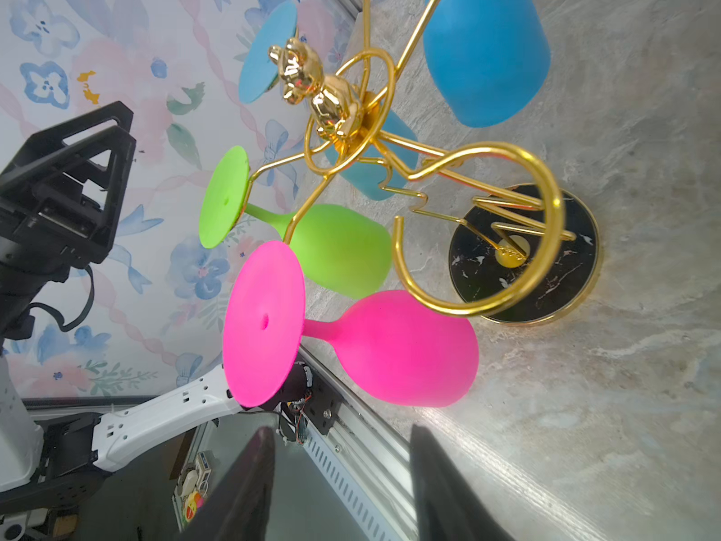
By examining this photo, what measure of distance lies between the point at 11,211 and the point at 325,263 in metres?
0.218

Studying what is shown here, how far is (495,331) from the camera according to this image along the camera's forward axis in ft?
1.218

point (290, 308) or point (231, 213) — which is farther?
point (231, 213)

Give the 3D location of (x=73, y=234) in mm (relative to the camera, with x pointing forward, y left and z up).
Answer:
(198, 197, 23)

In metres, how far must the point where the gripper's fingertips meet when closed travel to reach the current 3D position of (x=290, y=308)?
0.061

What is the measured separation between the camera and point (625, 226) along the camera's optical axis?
313 millimetres

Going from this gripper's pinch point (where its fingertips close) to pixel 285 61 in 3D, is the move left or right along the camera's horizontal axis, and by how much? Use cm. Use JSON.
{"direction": "left", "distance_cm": 3.1}

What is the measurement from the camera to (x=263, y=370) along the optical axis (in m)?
0.139

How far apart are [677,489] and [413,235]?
357 mm

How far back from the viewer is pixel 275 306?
0.148 m

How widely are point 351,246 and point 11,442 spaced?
442mm

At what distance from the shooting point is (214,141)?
2.045 ft

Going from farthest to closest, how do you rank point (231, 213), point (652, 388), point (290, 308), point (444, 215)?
1. point (444, 215)
2. point (652, 388)
3. point (231, 213)
4. point (290, 308)

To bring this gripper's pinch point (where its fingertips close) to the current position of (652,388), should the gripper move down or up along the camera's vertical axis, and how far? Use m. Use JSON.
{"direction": "down", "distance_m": 0.045}

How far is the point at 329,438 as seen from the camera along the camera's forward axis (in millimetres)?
501

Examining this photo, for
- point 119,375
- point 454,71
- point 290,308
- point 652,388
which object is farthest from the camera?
point 119,375

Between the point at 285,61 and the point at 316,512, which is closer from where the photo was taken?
the point at 285,61

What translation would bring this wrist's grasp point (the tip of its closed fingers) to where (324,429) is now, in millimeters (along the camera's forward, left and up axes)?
(408, 57, -198)

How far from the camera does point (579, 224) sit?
12.65 inches

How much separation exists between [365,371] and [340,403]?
341 millimetres

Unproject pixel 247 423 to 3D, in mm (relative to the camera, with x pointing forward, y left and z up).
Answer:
(663, 255, -318)

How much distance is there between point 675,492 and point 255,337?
348 mm

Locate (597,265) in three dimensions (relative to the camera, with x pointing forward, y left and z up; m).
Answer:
(0.310, -0.232, 0.005)

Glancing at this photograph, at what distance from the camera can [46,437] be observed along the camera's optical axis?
1.285ft

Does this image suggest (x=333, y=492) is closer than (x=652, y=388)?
No

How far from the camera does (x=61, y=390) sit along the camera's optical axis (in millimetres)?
569

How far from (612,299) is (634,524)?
0.177 metres
